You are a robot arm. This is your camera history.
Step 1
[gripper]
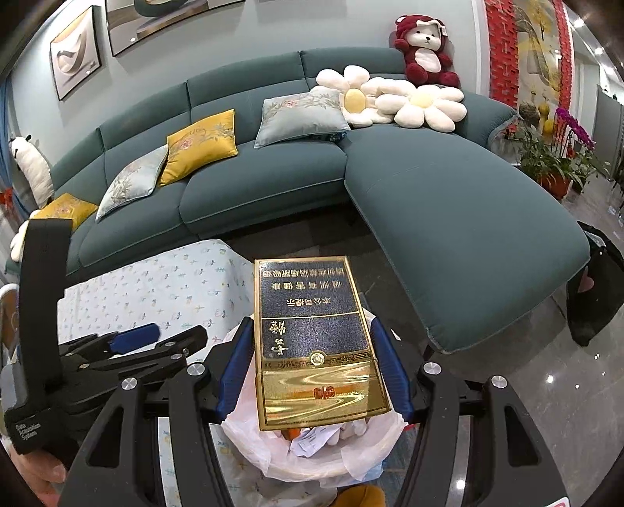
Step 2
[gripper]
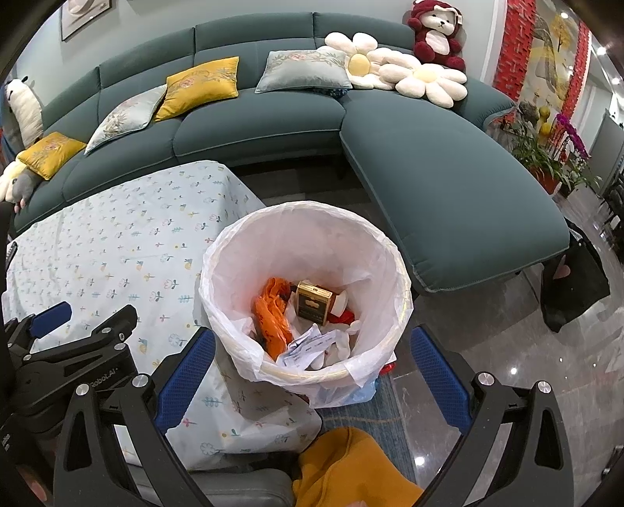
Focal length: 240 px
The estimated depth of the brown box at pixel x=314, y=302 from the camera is 40.0 cm.
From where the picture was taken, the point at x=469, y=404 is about 6.1 cm away.
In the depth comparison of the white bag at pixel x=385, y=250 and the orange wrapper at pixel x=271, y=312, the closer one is the white bag.
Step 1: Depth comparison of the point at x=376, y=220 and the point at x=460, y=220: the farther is the point at x=376, y=220.
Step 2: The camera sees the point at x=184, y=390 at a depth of 8.1 cm.
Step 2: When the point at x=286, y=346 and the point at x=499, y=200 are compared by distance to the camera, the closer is the point at x=286, y=346.
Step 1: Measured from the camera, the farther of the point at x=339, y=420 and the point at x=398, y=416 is the point at x=398, y=416.
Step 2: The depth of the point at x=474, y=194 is 50.5 cm.
